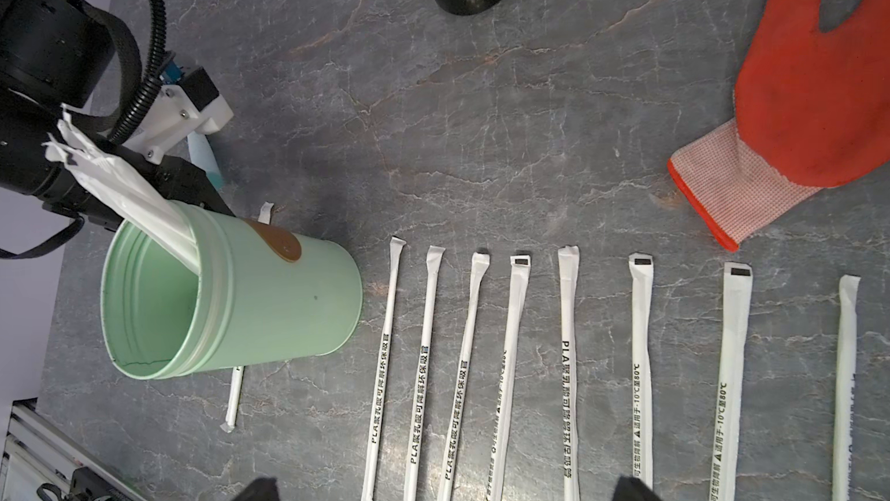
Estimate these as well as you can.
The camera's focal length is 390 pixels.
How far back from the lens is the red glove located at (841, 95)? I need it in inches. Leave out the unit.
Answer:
8.8
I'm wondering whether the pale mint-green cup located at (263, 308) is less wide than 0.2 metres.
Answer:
yes
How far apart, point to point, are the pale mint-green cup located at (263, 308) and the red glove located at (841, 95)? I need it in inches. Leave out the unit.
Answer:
14.6
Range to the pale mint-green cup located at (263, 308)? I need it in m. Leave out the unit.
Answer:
0.263
